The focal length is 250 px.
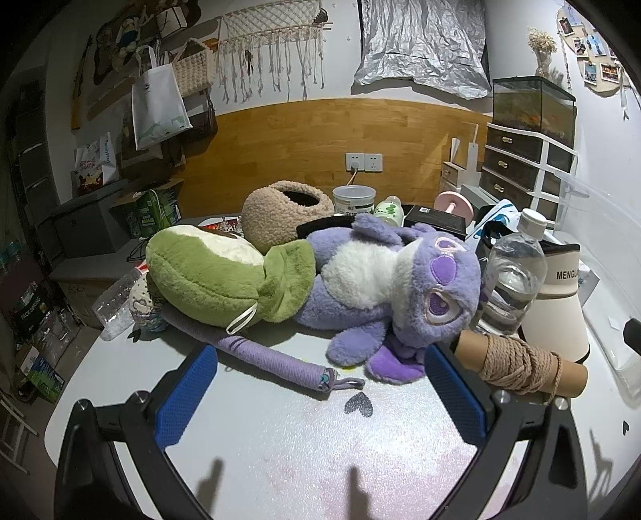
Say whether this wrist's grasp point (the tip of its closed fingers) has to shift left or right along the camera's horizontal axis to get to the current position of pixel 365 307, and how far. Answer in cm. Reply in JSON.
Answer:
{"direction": "right", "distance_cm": 5.0}

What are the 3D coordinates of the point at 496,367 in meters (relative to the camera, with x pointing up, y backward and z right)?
(-0.093, -0.185, 0.177)

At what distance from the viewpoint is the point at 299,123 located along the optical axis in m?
0.974

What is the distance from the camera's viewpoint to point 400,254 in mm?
249

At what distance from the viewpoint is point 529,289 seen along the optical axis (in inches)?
7.27

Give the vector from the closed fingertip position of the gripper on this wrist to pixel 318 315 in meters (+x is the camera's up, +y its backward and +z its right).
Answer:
(-0.013, -0.148, -0.001)

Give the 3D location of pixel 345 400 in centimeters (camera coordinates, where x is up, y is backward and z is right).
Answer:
(-12.6, -22.2, 2.6)

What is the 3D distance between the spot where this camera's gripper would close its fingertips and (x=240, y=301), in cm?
13.2

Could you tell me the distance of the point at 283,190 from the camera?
41.1 cm

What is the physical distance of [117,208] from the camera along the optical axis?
1.002 metres

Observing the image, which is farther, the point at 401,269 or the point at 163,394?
the point at 401,269

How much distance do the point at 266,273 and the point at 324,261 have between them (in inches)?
2.69

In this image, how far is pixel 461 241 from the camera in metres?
0.246

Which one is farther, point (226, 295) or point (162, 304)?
point (162, 304)

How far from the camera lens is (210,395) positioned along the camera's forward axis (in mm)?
227

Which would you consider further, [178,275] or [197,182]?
[197,182]

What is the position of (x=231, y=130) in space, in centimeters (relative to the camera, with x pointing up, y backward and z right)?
(70.6, -100.4, -43.0)

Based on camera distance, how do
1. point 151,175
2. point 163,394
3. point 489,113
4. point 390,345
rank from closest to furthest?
point 163,394 → point 390,345 → point 489,113 → point 151,175

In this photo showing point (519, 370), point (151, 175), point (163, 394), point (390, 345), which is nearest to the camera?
point (163, 394)

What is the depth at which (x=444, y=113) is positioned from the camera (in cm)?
84.7

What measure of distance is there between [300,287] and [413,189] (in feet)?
3.388

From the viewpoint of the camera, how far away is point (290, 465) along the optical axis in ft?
0.551

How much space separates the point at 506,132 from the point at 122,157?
71.62 inches

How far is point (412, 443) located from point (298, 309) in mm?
189

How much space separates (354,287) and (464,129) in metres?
1.056

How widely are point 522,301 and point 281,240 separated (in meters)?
0.328

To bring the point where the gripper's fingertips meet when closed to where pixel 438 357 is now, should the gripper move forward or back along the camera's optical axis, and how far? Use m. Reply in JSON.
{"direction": "back", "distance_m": 0.038}
